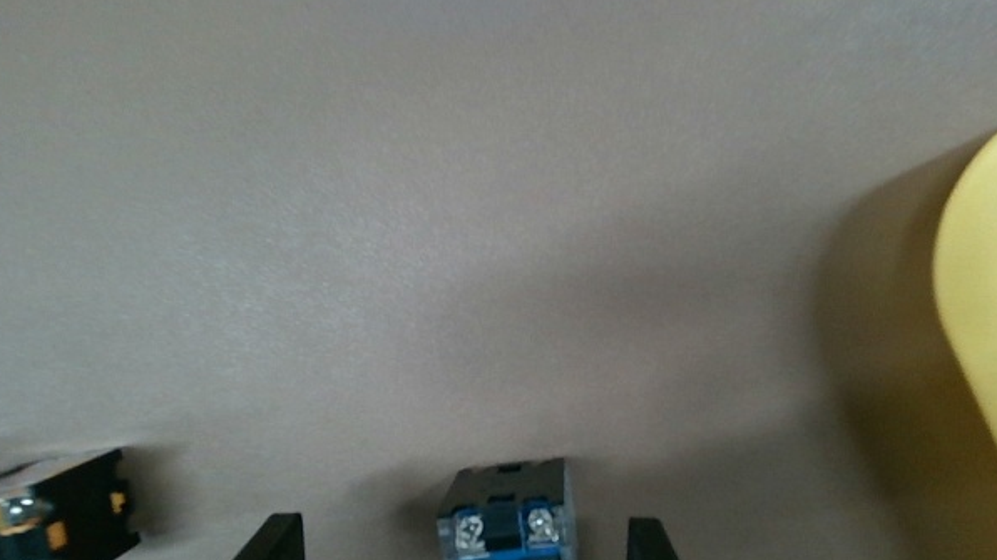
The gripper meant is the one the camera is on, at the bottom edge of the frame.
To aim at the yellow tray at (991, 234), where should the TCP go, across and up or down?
10.8 cm to the right, then 7.7 cm up

